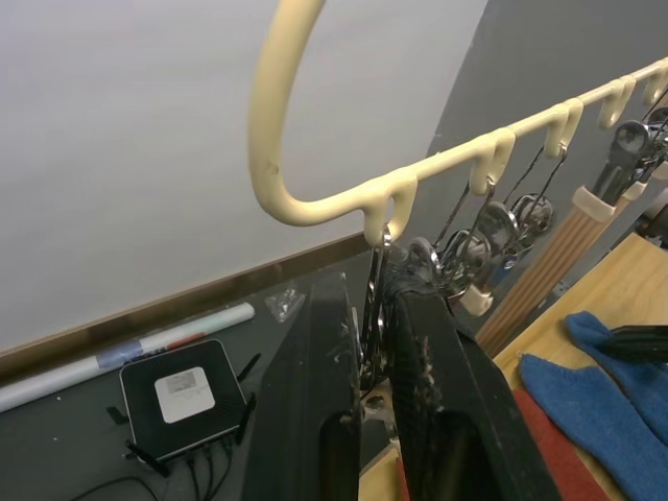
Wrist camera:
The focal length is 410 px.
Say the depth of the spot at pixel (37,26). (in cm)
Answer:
50.8 cm
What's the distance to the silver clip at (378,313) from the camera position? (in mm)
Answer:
87 mm
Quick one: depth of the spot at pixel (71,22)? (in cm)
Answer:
52.3 cm
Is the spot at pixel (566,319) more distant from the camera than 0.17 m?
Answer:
yes
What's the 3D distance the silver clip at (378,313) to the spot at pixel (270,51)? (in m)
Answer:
0.054 m
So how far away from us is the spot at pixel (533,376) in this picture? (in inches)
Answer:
13.2 in
